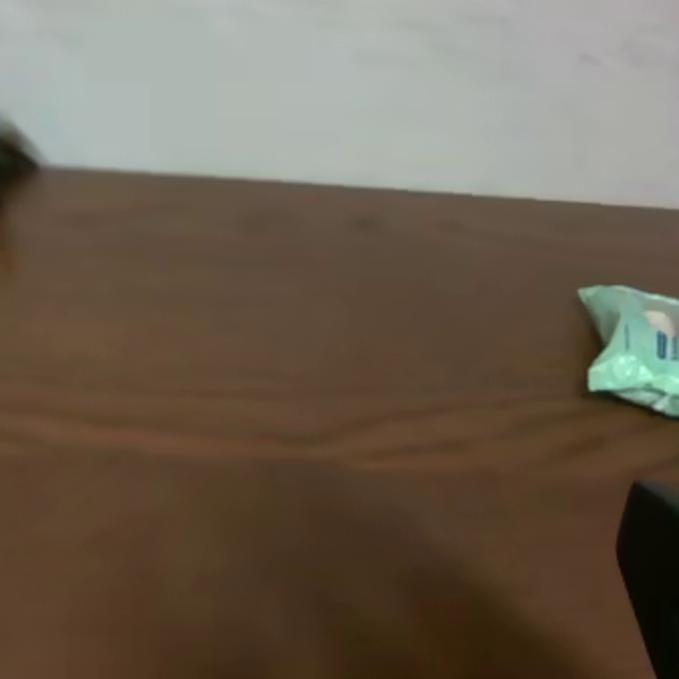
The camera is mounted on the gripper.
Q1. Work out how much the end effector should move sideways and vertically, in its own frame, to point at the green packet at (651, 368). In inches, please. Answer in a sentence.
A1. The gripper should go 8.1 in to the right and 4.0 in down.

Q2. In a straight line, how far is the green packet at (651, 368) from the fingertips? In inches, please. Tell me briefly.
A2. Approximately 13.1 in.

